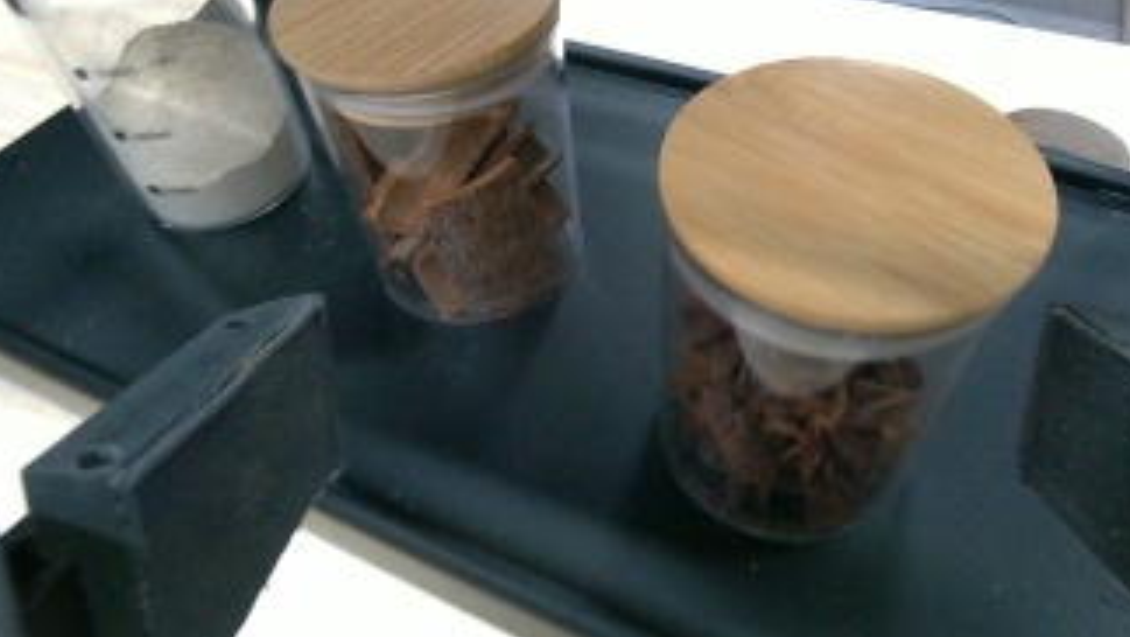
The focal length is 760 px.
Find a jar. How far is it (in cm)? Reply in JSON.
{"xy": [858, 201], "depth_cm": 13.0}
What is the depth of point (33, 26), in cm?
19.9
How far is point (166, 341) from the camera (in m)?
0.224
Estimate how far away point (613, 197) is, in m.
0.256
